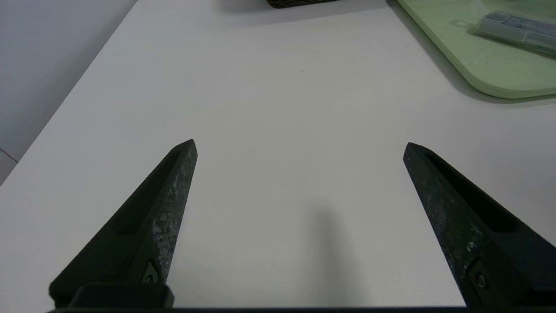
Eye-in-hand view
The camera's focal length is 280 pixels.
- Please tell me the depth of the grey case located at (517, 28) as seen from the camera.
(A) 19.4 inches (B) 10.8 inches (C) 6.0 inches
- B
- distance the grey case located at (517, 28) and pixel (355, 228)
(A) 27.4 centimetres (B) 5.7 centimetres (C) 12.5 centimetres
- A
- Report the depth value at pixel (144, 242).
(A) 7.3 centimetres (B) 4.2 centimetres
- A
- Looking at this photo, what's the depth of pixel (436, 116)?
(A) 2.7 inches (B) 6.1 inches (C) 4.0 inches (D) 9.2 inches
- D
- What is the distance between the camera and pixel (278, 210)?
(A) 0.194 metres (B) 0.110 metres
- A
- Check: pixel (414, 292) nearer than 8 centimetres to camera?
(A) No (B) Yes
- A
